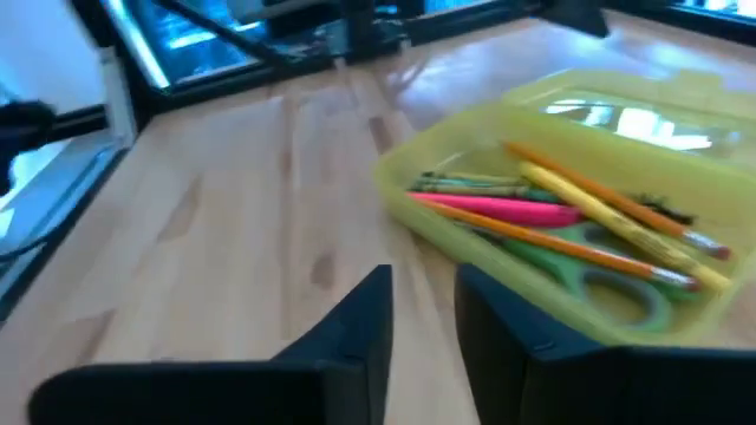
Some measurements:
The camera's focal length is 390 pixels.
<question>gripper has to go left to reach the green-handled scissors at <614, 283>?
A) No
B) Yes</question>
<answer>A</answer>
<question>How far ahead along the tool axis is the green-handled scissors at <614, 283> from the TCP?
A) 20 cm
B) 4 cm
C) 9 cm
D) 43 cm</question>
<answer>C</answer>
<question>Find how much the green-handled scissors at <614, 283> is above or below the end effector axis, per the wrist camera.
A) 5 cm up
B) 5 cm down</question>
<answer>B</answer>
